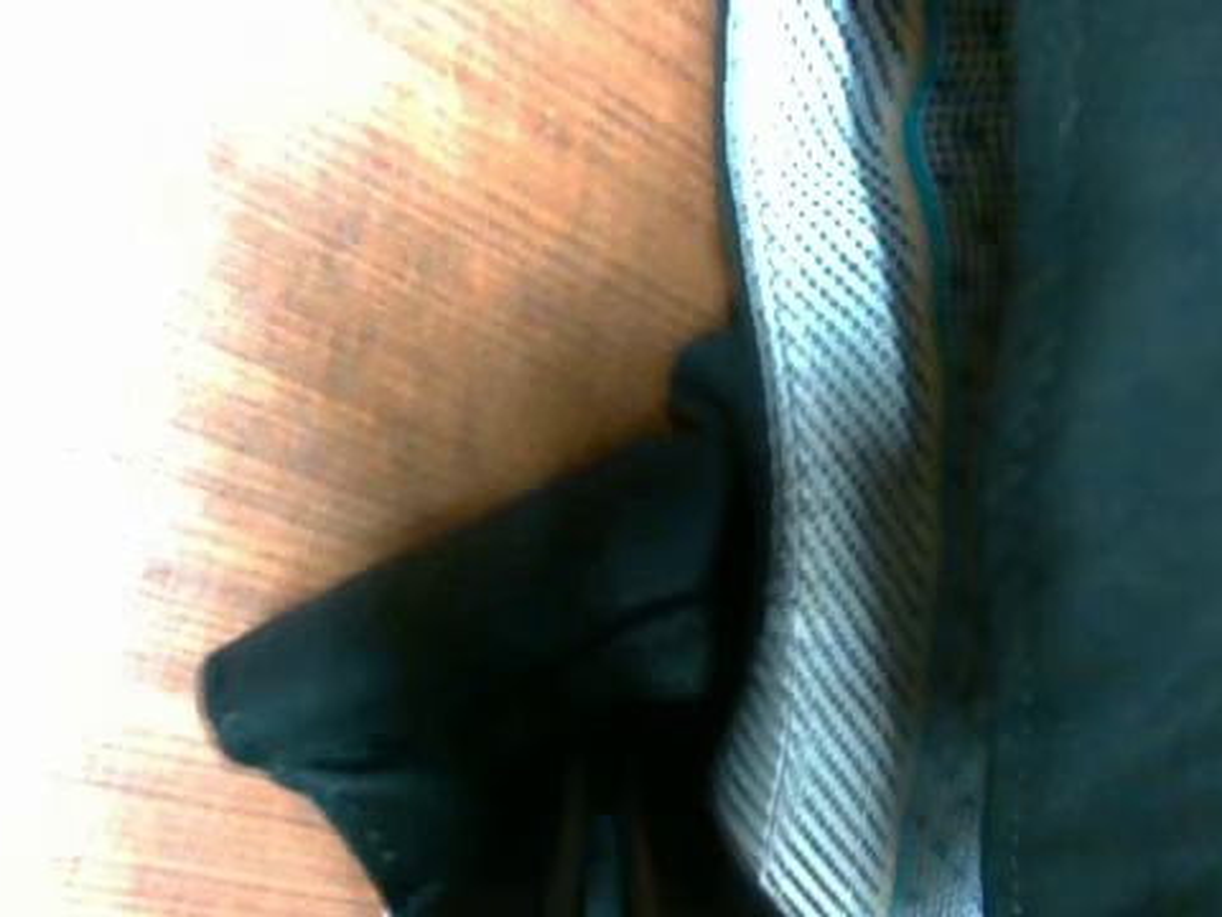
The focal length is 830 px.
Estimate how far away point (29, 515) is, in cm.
7.6
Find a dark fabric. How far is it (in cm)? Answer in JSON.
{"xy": [477, 699], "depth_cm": 9.2}
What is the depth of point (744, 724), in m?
0.094
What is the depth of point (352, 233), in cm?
7.7
